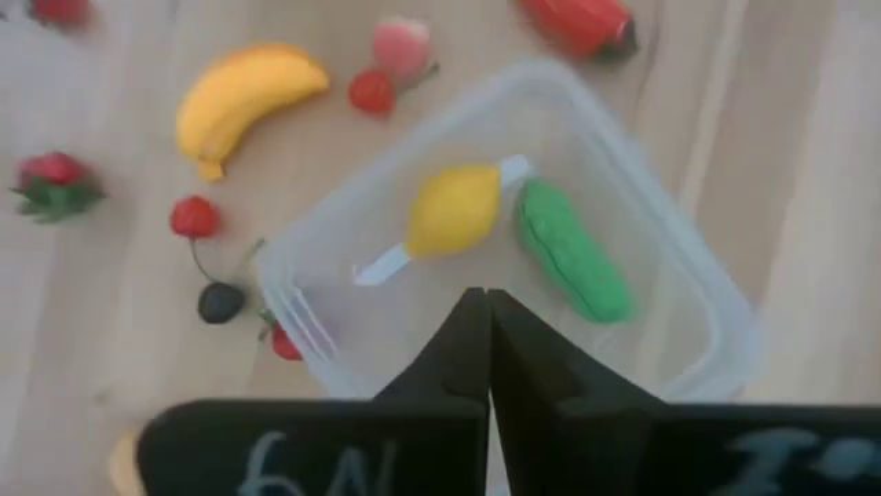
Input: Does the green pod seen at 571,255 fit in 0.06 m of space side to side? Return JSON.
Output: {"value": true}
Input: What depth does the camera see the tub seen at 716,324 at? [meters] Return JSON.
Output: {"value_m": 0.253}
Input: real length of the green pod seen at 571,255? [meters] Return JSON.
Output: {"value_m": 0.086}
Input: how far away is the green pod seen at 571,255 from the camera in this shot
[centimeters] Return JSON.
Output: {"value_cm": 22.9}
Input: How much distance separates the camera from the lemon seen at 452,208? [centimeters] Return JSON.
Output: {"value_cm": 22.0}
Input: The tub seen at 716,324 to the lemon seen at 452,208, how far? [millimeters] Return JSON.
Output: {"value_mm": 168}
